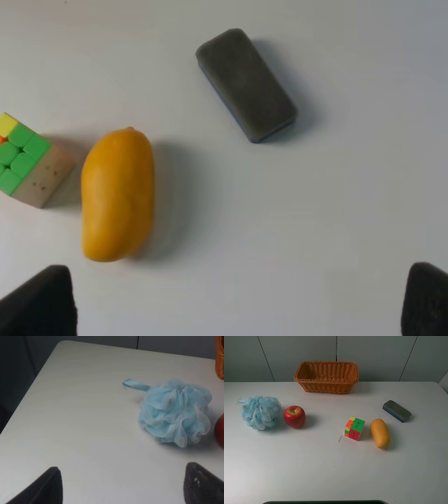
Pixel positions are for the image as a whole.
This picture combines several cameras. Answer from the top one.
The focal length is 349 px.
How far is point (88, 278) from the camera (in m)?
0.360
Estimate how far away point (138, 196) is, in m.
0.321
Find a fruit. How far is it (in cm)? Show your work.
Location: (118, 195)
Edge pixels: (117, 130), (117, 260)
Size in pixels = 260 − 130 = 130 px
Physical size ≈ 11.9 cm
Depth = focal length × physical size ÷ size in pixels = 349 × 11.9 ÷ 130 = 31.9 cm
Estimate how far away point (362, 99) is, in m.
0.396
